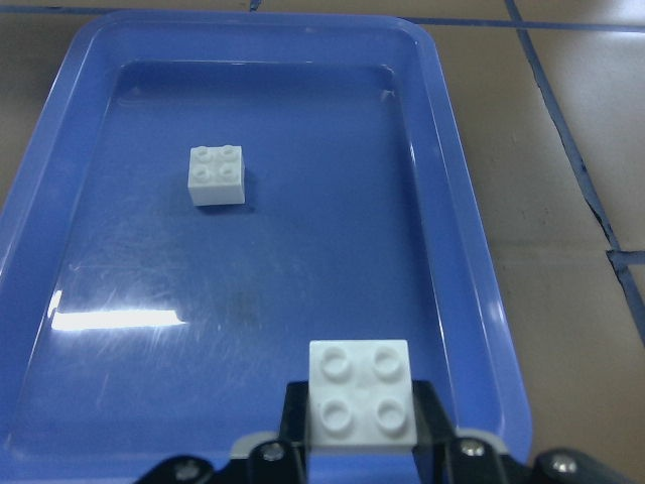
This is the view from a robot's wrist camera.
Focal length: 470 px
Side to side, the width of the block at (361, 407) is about 3.0 cm.
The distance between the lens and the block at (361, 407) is 13.7 cm.
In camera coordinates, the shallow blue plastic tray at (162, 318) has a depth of 25.5 cm.
